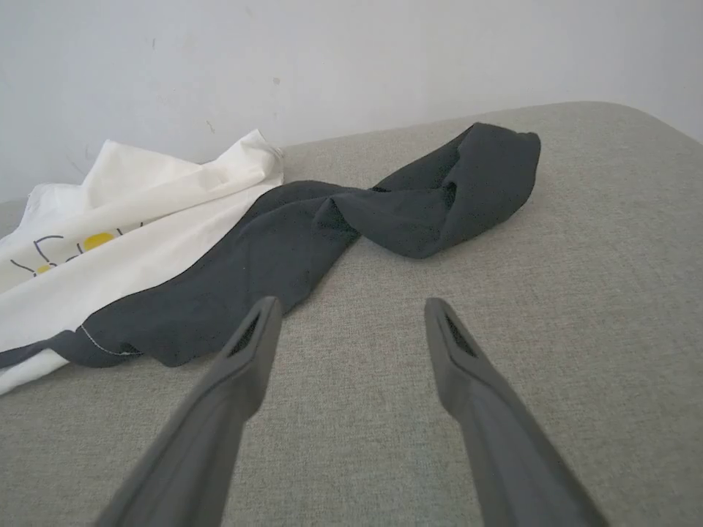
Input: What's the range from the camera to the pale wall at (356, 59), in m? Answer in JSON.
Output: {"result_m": 0.51}
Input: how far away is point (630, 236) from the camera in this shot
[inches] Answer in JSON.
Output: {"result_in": 9}
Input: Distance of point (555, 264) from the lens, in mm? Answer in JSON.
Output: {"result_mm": 224}
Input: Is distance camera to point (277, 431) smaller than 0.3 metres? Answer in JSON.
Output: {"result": true}
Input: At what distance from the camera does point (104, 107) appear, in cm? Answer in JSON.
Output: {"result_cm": 56}
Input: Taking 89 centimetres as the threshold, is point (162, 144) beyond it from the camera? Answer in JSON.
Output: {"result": false}
